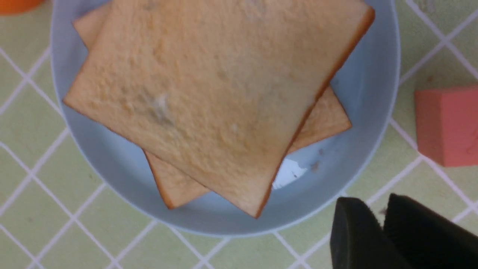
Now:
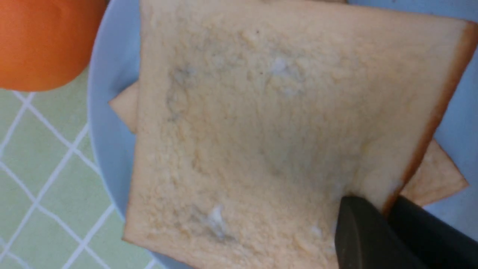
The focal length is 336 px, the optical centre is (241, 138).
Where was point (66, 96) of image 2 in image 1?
[24, 28]
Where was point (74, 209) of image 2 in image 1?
[23, 136]
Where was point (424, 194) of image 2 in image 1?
[320, 131]
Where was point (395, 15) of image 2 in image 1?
out of view
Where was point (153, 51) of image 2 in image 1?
out of view
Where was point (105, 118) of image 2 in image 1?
[62, 49]
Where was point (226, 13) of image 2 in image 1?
out of view
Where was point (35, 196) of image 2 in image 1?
out of view
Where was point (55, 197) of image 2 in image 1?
[5, 124]
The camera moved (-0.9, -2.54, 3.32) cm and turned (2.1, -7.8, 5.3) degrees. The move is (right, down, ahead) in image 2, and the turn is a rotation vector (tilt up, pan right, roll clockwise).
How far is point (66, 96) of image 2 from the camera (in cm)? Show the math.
In image 1: (24, 28)
Lens distortion: small
Without the rotation = (24, 28) rotated by (-2.1, 7.8, -5.3) degrees = (78, 66)
Parallax in y = 66 − 96 = -30 px
Pixels from centre = 66 − 138 = -72 px
Depth = (focal length × move down − pixels from centre × move ahead) / parallax = (336 × (-2.54) − (-72) × 3.32) / (-30) = (-853.44 − (-239.04)) / (-30) = -614.4 / (-30) = 20.5 cm
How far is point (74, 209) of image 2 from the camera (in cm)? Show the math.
In image 1: (23, 136)
Lens distortion: small
Without the rotation = (23, 136) rotated by (-2.1, 7.8, -5.3) degrees = (84, 165)
Parallax in y = 165 − 209 = -44 px
Pixels from centre = 165 − 138 = 27 px
Depth = (focal length × move down − pixels from centre × move ahead) / parallax = (336 × (-2.54) − 27 × 3.32) / (-44) = (-853.44 − 89.64) / (-44) = -943.08 / (-44) = 21.4 cm
